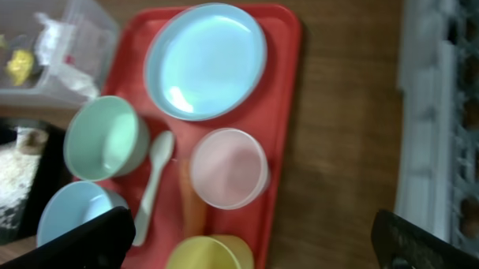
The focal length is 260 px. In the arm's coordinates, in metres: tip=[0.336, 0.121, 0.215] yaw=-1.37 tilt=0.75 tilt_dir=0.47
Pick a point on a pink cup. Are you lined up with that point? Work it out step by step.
Pink cup: at (230, 177)
Where the gripper would land if it went straight down: (294, 208)
Error right in the image ≈ -0.078 m
Error up in the image ≈ 0.037 m
Image right, in the arm's axes = (cos(yaw), sin(yaw)) = (cos(-1.37), sin(-1.37)) = (0.199, -0.980)
Image up, in the arm's axes = (-sin(yaw), cos(yaw)) = (0.980, 0.199)
Move = error right * image right + error up * image up = -0.078 * (0.199, -0.980) + 0.037 * (0.980, 0.199) = (0.021, 0.084) m
Target = tip + move = (0.336, 0.121) + (0.021, 0.084) = (0.357, 0.205) m
Distance to move = sqrt(0.021^2 + 0.084^2) = 0.087 m
Lined up (within 0.02 m)? 0.087 >= 0.02, so no
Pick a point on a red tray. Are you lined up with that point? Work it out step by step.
Red tray: at (260, 116)
Where the gripper would land if it went straight down: (294, 208)
Error right in the image ≈ -0.040 m
Error up in the image ≈ 0.117 m
Image right, in the arm's axes = (cos(yaw), sin(yaw)) = (cos(-1.37), sin(-1.37)) = (0.199, -0.980)
Image up, in the arm's axes = (-sin(yaw), cos(yaw)) = (0.980, 0.199)
Move = error right * image right + error up * image up = -0.040 * (0.199, -0.980) + 0.117 * (0.980, 0.199) = (0.107, 0.062) m
Target = tip + move = (0.336, 0.121) + (0.107, 0.062) = (0.443, 0.183) m
Distance to move = sqrt(0.107^2 + 0.062^2) = 0.124 m
Lined up (within 0.02 m)? 0.124 >= 0.02, so no
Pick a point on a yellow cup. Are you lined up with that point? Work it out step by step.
Yellow cup: at (216, 252)
Where the gripper would land if it went straight down: (294, 208)
Error right in the image ≈ -0.086 m
Error up in the image ≈ -0.047 m
Image right, in the arm's axes = (cos(yaw), sin(yaw)) = (cos(-1.37), sin(-1.37)) = (0.199, -0.980)
Image up, in the arm's axes = (-sin(yaw), cos(yaw)) = (0.980, 0.199)
Move = error right * image right + error up * image up = -0.086 * (0.199, -0.980) + (-0.047) * (0.980, 0.199) = (-0.063, 0.075) m
Target = tip + move = (0.336, 0.121) + (-0.063, 0.075) = (0.273, 0.196) m
Distance to move = sqrt((-0.063)^2 + 0.075^2) = 0.098 m
Lined up (within 0.02 m)? 0.098 >= 0.02, so no
